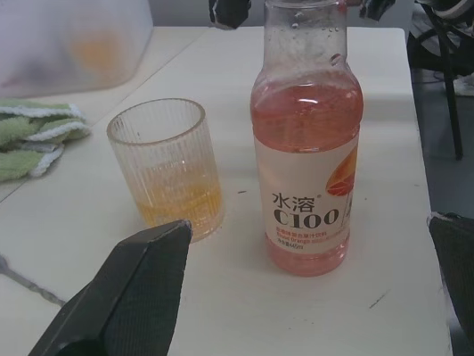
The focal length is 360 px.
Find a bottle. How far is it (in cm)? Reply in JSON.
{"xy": [307, 104], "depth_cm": 17.6}
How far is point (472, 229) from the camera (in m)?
0.080
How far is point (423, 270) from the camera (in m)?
0.246
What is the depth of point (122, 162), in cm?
23.9
